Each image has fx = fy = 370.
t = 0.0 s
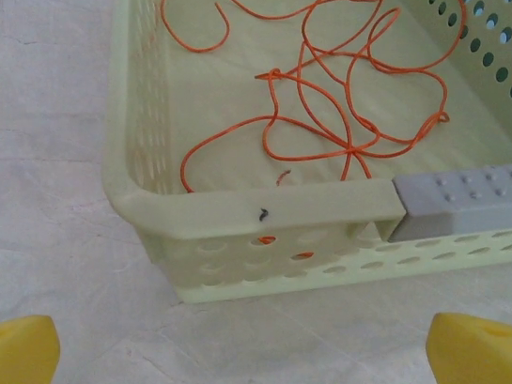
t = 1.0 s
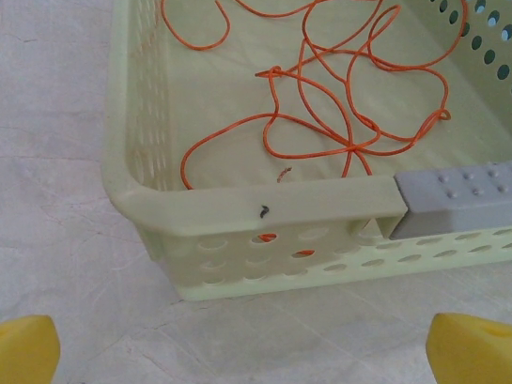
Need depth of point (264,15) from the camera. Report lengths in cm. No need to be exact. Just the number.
27
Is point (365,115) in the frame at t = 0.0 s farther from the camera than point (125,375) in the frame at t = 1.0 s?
yes
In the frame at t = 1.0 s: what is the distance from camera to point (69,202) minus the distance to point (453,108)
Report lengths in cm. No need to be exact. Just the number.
-5
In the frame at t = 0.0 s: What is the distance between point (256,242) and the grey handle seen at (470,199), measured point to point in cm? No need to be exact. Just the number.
5
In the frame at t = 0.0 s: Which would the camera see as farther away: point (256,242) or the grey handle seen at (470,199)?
point (256,242)
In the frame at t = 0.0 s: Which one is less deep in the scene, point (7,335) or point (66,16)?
point (7,335)
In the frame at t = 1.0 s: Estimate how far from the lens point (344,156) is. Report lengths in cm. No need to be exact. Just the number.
20
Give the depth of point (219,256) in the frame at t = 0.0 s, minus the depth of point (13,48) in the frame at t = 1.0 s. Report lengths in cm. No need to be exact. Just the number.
-13
